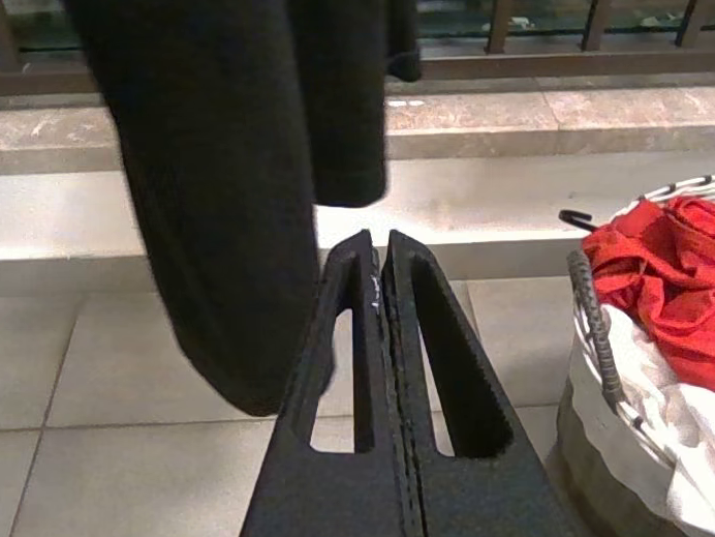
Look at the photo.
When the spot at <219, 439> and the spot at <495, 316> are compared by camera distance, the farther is the spot at <495, 316>.
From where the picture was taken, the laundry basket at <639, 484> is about 553 mm away.
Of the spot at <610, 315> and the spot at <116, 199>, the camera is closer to the spot at <610, 315>.
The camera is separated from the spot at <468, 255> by 1024 mm.
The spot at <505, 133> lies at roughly 880 mm from the camera.
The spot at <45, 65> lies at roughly 883 mm from the camera.
